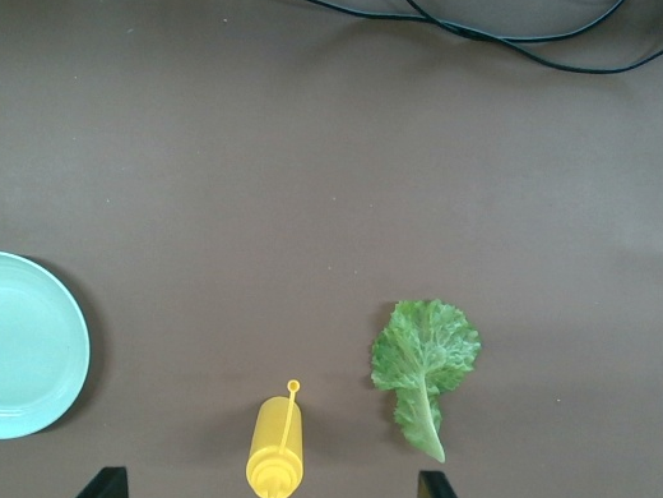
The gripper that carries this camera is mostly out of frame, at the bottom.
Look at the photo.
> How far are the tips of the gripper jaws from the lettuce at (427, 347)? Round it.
My estimate: 16 in.
